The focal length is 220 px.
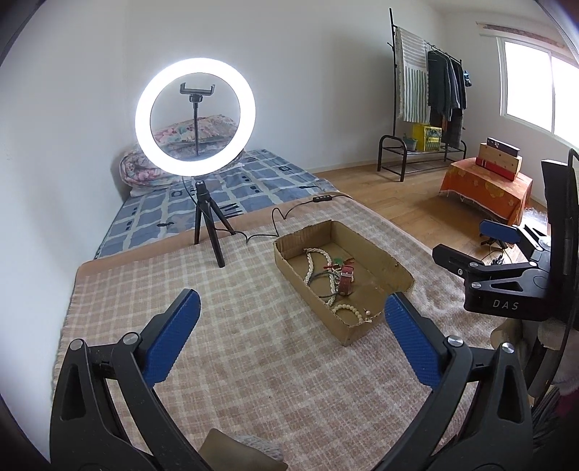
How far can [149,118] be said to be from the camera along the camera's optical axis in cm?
34.7

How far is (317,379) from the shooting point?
278mm

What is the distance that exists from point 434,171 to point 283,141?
1705 mm

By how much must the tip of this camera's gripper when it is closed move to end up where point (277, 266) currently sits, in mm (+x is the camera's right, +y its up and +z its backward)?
(-30, -52, -372)

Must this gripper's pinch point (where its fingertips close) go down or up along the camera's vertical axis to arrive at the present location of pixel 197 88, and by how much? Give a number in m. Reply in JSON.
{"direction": "up", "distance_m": 0.323}

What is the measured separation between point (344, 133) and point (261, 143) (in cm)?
83.4

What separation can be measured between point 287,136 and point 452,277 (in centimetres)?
168.5

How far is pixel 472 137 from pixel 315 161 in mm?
2321

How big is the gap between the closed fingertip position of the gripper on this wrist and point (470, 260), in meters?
0.141

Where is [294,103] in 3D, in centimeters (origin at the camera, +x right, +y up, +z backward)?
(3.0, 104.3, -165.4)

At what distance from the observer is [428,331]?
2.79 inches

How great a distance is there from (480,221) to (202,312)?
1.758m

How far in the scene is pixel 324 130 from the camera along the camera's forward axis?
188.7cm

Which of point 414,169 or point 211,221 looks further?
point 414,169

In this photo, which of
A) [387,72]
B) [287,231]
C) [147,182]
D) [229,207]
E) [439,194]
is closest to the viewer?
[287,231]

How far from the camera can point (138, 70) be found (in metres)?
1.011

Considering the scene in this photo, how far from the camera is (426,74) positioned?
1526 millimetres

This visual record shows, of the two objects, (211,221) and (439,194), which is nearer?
(211,221)

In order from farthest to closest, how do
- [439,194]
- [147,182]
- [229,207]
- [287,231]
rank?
1. [439,194]
2. [147,182]
3. [229,207]
4. [287,231]

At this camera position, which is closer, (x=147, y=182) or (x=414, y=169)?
(x=147, y=182)

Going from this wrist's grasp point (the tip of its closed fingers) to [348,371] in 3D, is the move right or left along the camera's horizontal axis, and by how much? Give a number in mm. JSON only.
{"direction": "right", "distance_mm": 89}

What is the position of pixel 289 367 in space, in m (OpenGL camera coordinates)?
(-0.001, -0.215, -0.297)

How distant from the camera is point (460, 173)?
1.299m

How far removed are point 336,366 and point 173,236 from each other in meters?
0.582

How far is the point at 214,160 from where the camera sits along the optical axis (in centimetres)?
45.4

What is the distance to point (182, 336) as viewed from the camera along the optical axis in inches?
3.21

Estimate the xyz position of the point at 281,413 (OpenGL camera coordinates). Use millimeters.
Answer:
(-13, -258, -233)
